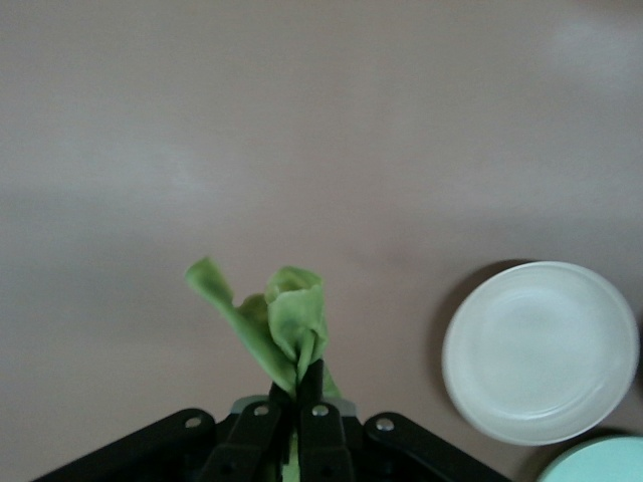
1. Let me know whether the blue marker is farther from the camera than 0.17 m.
This photo doesn't show any blue marker.
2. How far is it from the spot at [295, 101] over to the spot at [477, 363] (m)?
About 0.337 m
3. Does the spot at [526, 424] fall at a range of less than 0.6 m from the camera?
Yes
